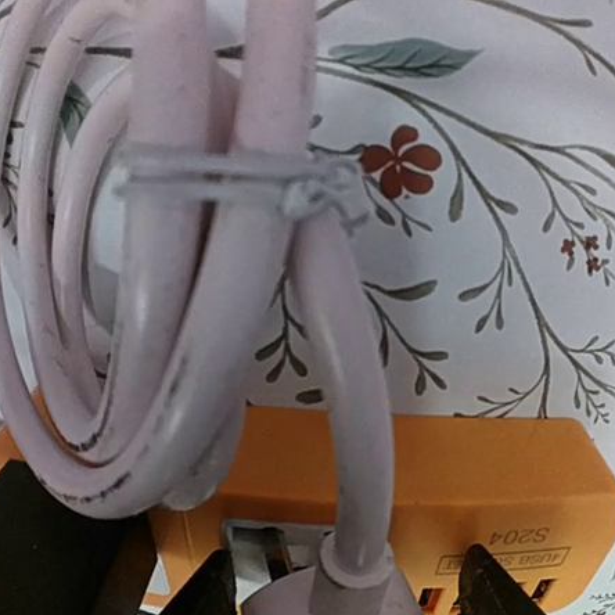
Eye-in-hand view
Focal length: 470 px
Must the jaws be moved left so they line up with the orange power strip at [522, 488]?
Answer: Nope
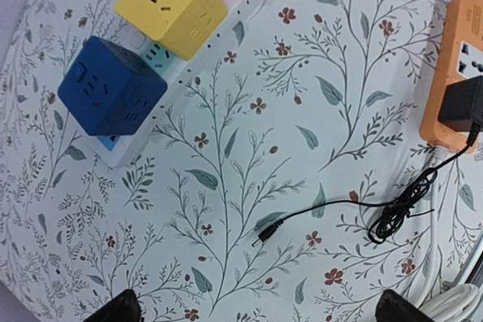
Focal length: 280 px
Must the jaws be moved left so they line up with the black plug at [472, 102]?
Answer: Nope
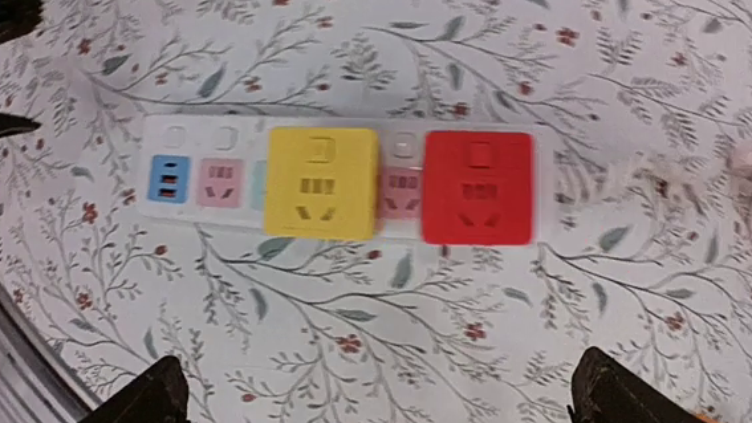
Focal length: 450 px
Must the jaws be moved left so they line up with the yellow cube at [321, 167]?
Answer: Yep
